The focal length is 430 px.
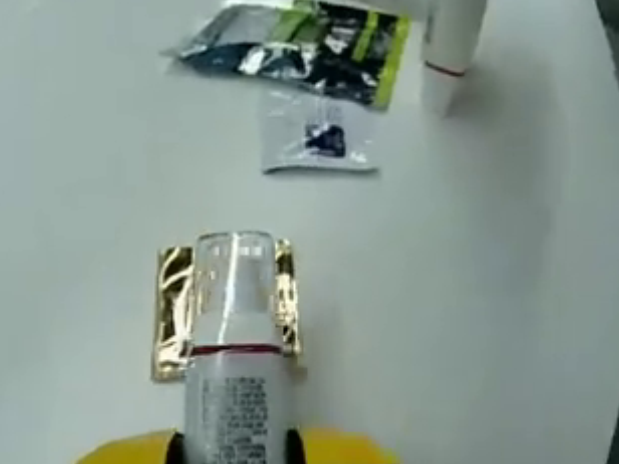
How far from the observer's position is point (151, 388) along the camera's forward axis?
0.162 metres

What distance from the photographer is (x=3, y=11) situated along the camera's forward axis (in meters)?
0.374

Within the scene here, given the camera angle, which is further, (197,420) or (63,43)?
(63,43)

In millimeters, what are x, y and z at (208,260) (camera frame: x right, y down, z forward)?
(-34, 9, 139)

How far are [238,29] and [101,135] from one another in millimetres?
136

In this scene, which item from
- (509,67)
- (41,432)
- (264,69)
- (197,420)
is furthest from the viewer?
(509,67)

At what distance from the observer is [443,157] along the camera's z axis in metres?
0.236

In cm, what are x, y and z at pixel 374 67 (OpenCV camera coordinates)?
(4.8, -11.1, 27.3)

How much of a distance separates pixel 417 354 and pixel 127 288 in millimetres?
136

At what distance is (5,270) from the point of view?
7.38 inches

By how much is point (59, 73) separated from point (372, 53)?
0.798 feet

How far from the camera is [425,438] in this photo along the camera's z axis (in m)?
0.156

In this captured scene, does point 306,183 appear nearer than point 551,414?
No

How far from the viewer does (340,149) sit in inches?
9.13

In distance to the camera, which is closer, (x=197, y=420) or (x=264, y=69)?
(x=197, y=420)

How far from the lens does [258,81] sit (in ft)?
0.870

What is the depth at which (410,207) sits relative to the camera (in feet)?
0.708

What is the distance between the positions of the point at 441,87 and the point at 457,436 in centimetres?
18.5

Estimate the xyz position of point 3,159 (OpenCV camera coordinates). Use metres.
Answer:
(-0.205, -0.053, 0.232)

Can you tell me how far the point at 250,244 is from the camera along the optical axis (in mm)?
140

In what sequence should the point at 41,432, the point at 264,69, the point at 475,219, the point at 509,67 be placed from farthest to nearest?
1. the point at 509,67
2. the point at 264,69
3. the point at 475,219
4. the point at 41,432

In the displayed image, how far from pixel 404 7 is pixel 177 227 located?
261 mm

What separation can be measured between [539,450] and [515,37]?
322 mm
